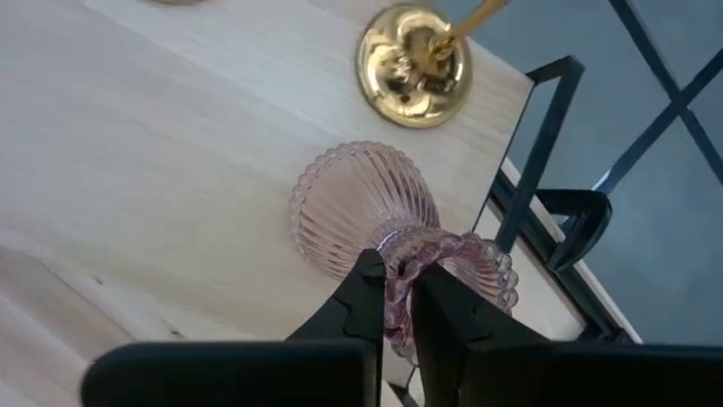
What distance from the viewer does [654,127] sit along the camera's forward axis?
1.480m

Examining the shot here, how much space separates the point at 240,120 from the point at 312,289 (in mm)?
92

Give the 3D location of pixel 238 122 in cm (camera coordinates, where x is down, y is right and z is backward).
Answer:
(-3.9, -6.0, -17.8)

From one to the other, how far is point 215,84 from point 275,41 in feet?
0.119

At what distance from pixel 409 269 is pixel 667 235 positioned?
6.289ft

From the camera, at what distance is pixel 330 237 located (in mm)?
151

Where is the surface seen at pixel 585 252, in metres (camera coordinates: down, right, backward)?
(0.049, 0.227, -0.371)

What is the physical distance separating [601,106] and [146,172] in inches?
64.48

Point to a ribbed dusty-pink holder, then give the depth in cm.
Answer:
(362, 209), 14.5 cm

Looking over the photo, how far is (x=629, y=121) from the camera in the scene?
56.81 inches

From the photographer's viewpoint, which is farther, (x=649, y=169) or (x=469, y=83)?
(x=649, y=169)

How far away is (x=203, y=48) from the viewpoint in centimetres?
17.2

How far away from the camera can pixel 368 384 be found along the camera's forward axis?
3.8 centimetres

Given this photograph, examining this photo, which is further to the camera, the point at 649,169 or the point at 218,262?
the point at 649,169

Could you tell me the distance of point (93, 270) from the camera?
6.42 inches

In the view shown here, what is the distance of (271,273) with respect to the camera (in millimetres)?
185

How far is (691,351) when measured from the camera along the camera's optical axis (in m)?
0.036

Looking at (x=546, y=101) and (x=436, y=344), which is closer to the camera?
(x=436, y=344)
